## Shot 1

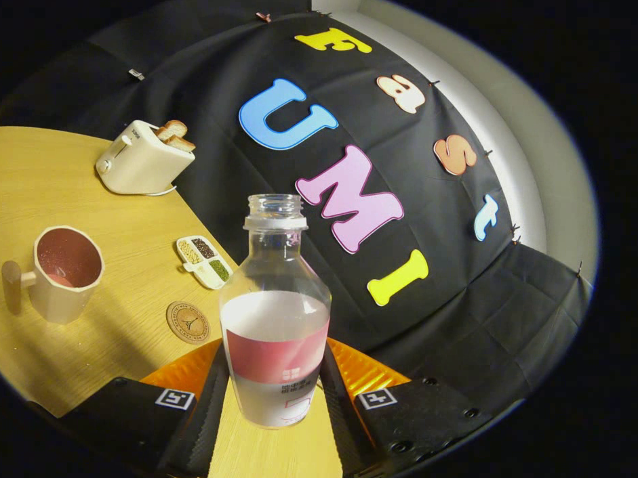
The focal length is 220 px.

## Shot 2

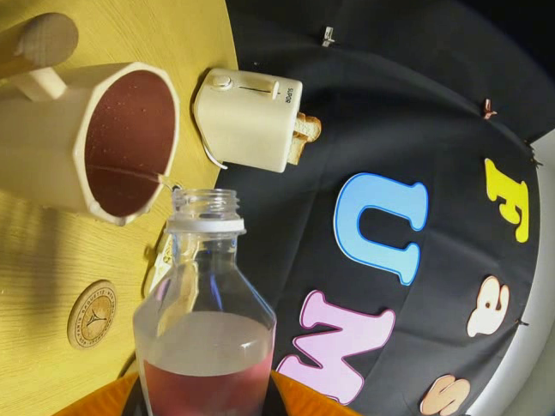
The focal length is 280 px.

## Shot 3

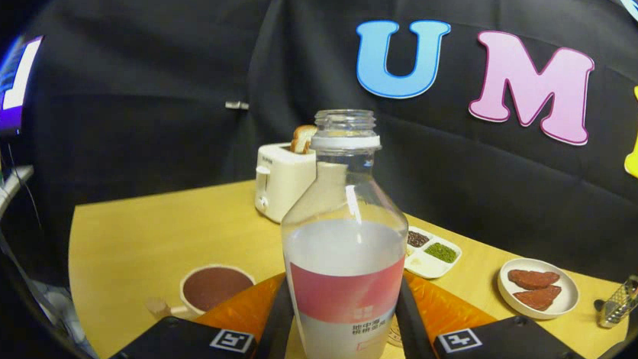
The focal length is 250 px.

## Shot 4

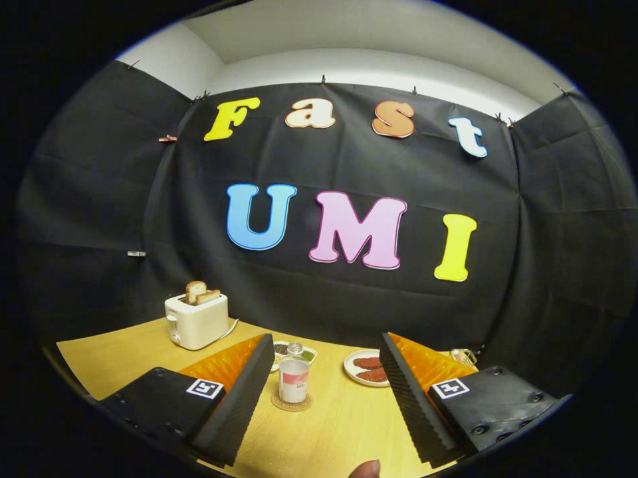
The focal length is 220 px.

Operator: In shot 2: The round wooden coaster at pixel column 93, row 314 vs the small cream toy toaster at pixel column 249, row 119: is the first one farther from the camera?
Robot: Nope
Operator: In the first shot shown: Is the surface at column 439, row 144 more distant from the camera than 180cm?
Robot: Nope
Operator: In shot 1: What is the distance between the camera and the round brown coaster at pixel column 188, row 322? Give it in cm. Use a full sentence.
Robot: The z-distance from the camera to the round brown coaster at pixel column 188, row 322 is 29cm.
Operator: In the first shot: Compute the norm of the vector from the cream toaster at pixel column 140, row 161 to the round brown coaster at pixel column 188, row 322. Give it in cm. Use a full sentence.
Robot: A string stretched from the cream toaster at pixel column 140, row 161 to the round brown coaster at pixel column 188, row 322 would measure 38cm.
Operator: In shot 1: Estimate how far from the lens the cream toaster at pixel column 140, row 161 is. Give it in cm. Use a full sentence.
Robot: Seen from the camera, the cream toaster at pixel column 140, row 161 lies at a depth of 32cm.
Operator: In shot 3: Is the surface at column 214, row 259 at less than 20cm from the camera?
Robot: Nope
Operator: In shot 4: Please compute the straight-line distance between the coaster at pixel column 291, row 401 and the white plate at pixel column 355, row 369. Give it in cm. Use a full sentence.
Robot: In the real scene, the coaster at pixel column 291, row 401 and the white plate at pixel column 355, row 369 are separated by 24cm, point to point.
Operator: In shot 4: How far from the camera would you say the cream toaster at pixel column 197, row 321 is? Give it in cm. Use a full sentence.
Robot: By my estimate, the cream toaster at pixel column 197, row 321 is 52cm from the camera.
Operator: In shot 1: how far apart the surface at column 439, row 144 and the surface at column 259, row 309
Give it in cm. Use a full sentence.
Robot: The segment joining the surface at column 439, row 144 and the surface at column 259, row 309 has a length of 98cm.
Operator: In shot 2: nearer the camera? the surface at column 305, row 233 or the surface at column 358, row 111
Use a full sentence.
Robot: The nearer to the camera, of the surface at column 305, row 233 and the surface at column 358, row 111, is the surface at column 305, row 233.
